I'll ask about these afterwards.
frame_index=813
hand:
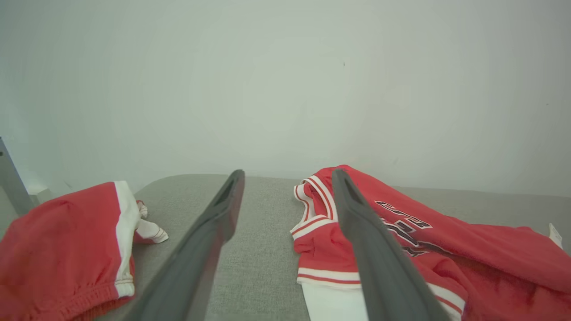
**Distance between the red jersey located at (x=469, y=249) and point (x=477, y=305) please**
around 6.2 centimetres

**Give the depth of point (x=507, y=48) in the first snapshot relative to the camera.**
around 47.5 centimetres

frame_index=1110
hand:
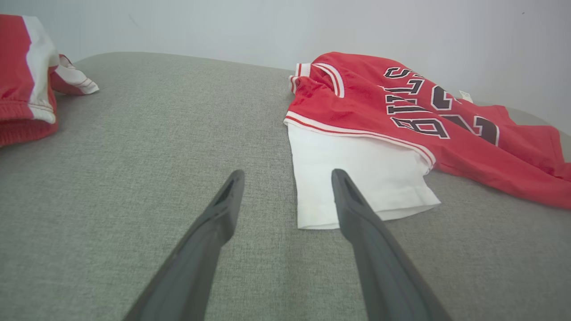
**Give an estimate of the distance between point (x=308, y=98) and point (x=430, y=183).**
around 16.1 centimetres

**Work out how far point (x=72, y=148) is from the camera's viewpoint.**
around 18.4 centimetres

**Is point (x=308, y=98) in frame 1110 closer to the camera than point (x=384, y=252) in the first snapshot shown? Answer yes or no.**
no

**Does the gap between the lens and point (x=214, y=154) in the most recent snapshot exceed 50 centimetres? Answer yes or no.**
no

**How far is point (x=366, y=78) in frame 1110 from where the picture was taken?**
around 33.6 centimetres

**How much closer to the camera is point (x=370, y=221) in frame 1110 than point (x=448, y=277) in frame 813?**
13.8 centimetres

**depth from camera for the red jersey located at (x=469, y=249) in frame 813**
around 23.7 centimetres

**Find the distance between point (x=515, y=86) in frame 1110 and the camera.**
around 62.5 centimetres

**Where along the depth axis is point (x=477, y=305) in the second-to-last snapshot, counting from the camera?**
around 19.7 centimetres

